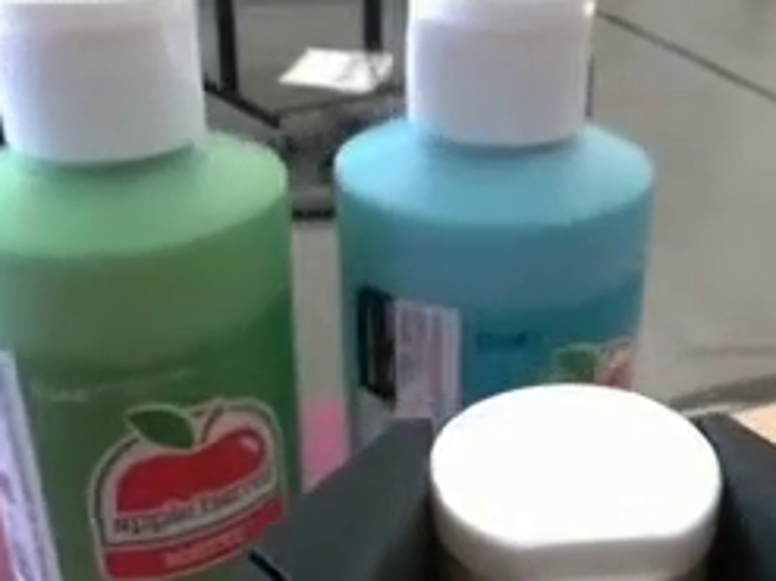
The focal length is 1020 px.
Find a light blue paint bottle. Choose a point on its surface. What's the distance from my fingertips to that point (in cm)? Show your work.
Where the fingertips would meet: at (586, 469), depth ≈ 10.9 cm
Light blue paint bottle: at (501, 240), depth ≈ 14.0 cm
Forward = object depth − fingertip depth = 14.0 − 10.9 = 3.1 cm
Right of the fingertips ≈ -0.9 cm
Down from the fingertips ≈ -2.6 cm
Total distance = √(forward² + right² + down²) = √(3.1² + (-0.9)² + (-2.6)²) = 4.1 cm
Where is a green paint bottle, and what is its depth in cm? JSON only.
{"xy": [117, 337], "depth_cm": 13.4}
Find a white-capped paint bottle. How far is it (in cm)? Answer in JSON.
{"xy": [570, 563], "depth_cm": 8.4}
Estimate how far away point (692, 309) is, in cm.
217.5
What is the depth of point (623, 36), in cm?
417.2
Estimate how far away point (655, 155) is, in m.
2.965
